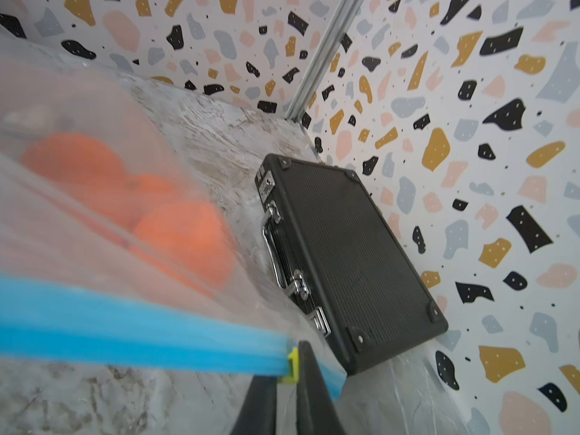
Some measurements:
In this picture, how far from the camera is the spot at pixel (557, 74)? 291 millimetres
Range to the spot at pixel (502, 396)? 323 millimetres
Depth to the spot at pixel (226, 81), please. 588 millimetres
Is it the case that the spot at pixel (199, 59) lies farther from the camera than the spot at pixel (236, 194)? yes
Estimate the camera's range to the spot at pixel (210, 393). 219 millimetres
